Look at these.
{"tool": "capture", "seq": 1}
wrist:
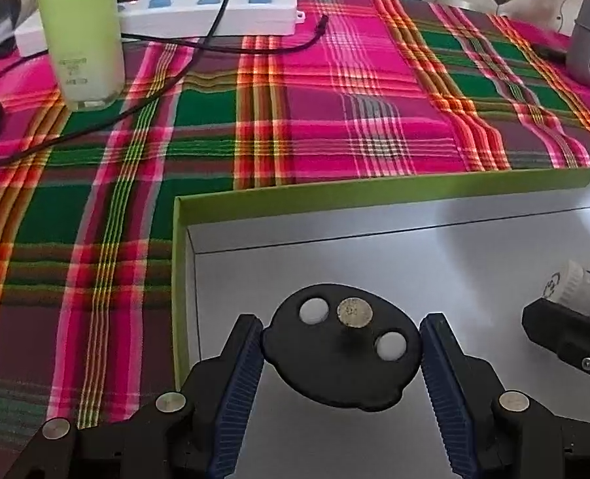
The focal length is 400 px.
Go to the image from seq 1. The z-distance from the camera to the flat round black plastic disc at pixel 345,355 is 10.4cm.
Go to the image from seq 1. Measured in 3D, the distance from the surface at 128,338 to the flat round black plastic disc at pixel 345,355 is 8.7cm.
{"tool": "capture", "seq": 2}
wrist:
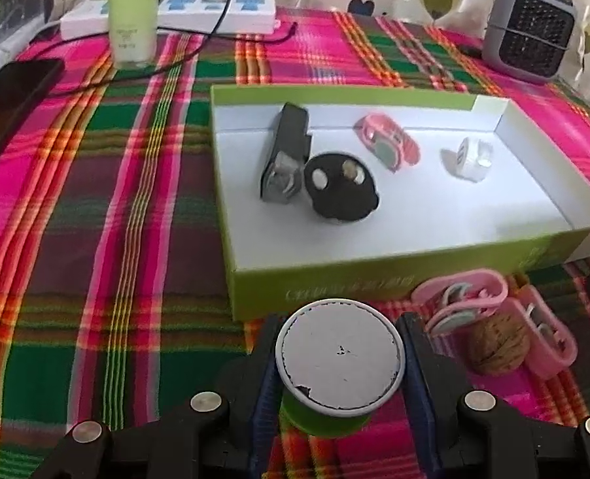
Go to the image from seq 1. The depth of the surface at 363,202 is 15.5cm.
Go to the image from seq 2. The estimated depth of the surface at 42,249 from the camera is 18.3cm.
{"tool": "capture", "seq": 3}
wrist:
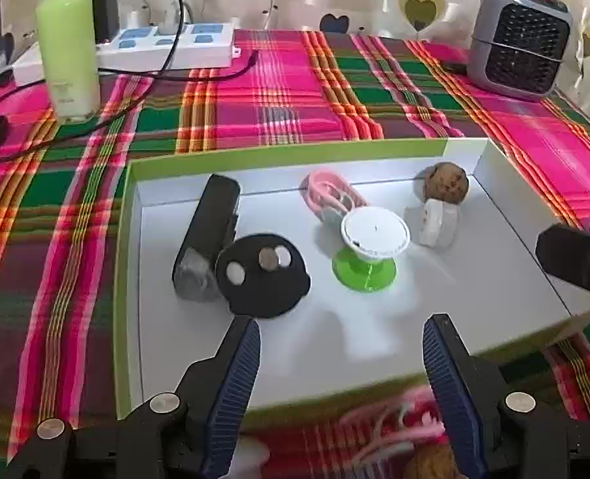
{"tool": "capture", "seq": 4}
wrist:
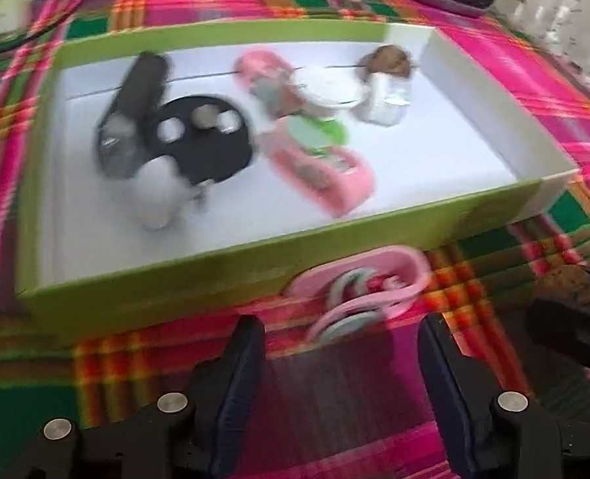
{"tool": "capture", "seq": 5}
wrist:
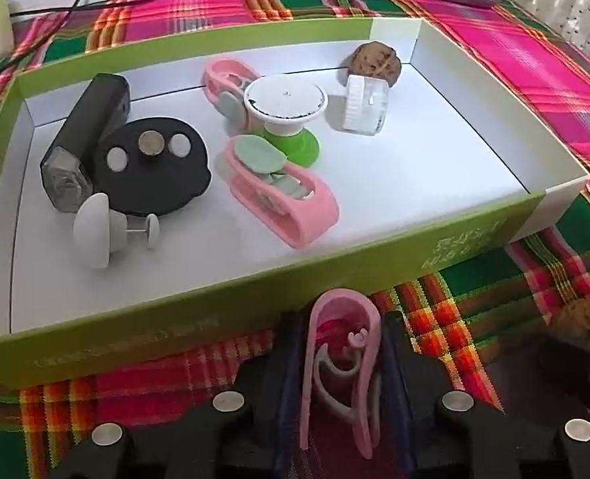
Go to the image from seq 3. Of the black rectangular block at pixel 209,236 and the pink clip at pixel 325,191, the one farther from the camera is the pink clip.
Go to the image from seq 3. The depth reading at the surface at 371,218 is 19.8cm.
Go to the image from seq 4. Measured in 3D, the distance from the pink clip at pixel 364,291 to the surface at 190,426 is 8.0cm.
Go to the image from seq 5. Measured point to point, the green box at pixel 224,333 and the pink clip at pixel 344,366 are 3.8cm apart.
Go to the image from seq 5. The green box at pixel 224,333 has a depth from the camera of 12.1cm.
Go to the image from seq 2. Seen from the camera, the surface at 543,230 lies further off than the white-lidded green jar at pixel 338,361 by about 13.8cm.
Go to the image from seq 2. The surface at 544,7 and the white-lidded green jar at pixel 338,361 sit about 49.3cm from each other.
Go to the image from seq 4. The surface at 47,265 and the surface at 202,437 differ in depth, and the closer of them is the surface at 202,437.
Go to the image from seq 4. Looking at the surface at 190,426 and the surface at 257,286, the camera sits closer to the surface at 190,426.
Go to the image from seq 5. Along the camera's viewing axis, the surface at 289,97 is 15.4cm out.
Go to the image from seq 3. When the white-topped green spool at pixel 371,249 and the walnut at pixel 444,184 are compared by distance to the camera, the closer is the white-topped green spool.
